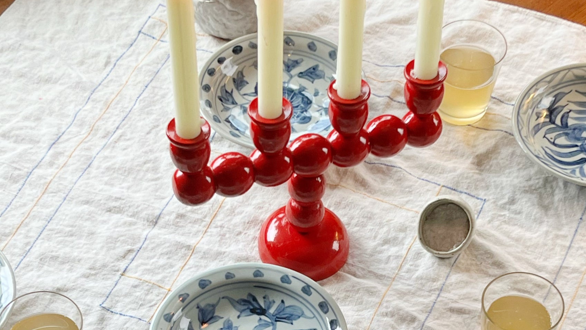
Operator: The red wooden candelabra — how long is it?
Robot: 23.5 cm
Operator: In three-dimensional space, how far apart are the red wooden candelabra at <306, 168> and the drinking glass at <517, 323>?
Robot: 24.0 cm
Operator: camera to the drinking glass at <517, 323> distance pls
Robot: 119.7 cm
